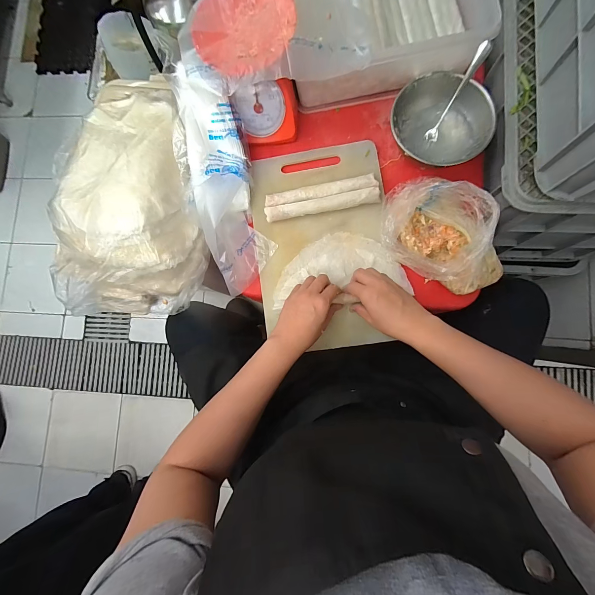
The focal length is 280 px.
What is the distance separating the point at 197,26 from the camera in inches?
18.16

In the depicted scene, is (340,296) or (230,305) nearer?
(340,296)

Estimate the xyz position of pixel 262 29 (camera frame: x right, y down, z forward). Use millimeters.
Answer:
(-56, -429, 452)

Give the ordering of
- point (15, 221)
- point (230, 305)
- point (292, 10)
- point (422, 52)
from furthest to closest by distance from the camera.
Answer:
1. point (15, 221)
2. point (230, 305)
3. point (422, 52)
4. point (292, 10)

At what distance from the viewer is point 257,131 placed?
1.888 feet

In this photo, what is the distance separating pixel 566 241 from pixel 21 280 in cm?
193.9

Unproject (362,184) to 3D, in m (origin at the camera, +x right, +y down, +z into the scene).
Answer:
(0.122, -0.213, 0.531)

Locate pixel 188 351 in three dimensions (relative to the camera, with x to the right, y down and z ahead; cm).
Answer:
(-22.2, 10.9, 57.5)

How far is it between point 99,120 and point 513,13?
0.797m

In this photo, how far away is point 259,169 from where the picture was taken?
566mm

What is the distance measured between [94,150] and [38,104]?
1361 mm

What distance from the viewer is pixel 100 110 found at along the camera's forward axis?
53.8cm

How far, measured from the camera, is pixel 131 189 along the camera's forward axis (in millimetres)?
500

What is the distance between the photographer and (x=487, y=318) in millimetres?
554

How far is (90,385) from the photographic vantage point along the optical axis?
3.913 feet

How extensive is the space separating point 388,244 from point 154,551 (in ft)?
1.553

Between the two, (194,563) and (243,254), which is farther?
(243,254)

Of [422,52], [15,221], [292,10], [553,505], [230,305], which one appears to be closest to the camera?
[553,505]

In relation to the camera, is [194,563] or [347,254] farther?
[347,254]

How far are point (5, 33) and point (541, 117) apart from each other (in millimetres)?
2285

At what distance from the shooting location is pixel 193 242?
1.838ft

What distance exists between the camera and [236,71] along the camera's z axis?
438 mm

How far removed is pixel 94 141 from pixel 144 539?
617 millimetres
